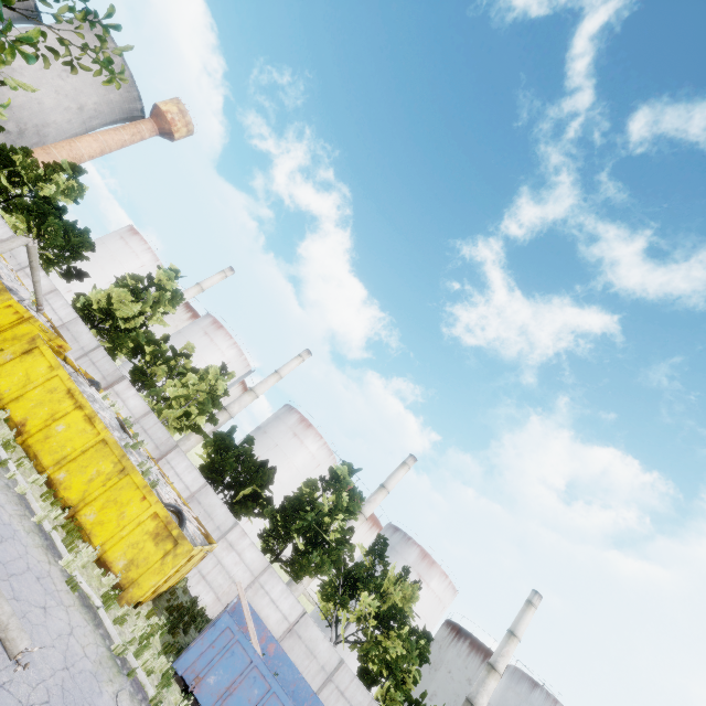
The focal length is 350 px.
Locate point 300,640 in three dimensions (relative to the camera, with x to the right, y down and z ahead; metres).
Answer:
(-2.66, 14.61, 17.95)

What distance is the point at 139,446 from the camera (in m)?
16.8

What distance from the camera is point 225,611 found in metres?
12.5

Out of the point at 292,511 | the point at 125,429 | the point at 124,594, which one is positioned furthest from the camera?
the point at 292,511

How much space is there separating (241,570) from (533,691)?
50.5m

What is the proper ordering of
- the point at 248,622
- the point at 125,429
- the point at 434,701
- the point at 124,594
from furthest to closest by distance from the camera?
1. the point at 434,701
2. the point at 125,429
3. the point at 248,622
4. the point at 124,594

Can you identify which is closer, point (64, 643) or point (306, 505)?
point (64, 643)

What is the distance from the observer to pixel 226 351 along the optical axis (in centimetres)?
5725

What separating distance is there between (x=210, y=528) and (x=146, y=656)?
8657 mm

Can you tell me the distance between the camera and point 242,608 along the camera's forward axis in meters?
16.0

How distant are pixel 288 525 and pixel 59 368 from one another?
46.8ft

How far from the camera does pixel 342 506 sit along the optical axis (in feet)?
75.2

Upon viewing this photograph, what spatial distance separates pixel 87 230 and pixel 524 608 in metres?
68.0

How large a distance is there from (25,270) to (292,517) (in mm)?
25108

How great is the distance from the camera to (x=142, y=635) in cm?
1152

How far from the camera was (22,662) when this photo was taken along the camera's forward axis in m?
7.30

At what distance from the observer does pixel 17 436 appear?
45.2 feet

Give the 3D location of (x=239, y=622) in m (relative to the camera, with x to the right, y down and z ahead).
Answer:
(-5.06, 12.08, 15.81)

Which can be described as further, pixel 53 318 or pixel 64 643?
pixel 53 318

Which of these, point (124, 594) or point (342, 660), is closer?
point (124, 594)

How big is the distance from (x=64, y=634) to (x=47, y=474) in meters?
6.56

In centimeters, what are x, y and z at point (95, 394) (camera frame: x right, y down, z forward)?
(-1222, 196, 1675)

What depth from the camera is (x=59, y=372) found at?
14.9m
